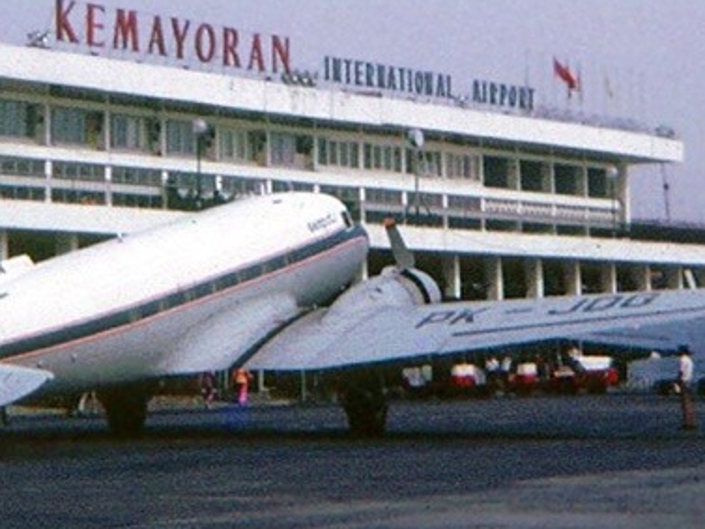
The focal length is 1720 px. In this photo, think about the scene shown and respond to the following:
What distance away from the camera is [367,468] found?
28294 mm

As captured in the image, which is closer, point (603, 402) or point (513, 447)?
point (513, 447)

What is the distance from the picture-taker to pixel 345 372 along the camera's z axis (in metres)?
37.9

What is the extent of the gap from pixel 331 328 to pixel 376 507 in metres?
18.4

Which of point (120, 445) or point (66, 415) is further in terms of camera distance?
point (66, 415)

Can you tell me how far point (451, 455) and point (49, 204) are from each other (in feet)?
165

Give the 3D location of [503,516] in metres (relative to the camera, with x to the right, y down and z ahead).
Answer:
(1.71, 2.86, 19.52)

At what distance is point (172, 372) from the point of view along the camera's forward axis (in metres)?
37.6

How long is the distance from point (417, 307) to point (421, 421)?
8.65m

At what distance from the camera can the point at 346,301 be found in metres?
40.4

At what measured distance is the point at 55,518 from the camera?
21.0 m

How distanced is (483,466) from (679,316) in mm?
8141

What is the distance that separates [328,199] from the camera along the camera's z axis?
44961 mm

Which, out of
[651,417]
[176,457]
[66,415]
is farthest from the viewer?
[66,415]

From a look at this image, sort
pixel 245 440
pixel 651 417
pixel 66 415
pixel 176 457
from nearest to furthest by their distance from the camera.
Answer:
pixel 176 457, pixel 245 440, pixel 651 417, pixel 66 415

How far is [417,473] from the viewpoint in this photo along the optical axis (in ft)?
87.6

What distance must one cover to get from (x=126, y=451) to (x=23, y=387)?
6.54m

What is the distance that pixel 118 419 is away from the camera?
39.9 meters

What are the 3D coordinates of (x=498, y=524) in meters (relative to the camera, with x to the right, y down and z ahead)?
(1.58, 2.83, 18.75)

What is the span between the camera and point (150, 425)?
159 ft

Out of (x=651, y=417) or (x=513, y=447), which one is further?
(x=651, y=417)

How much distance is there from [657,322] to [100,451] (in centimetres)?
1162

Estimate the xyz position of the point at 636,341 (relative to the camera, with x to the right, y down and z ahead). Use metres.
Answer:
(10.97, 2.97, 66.99)
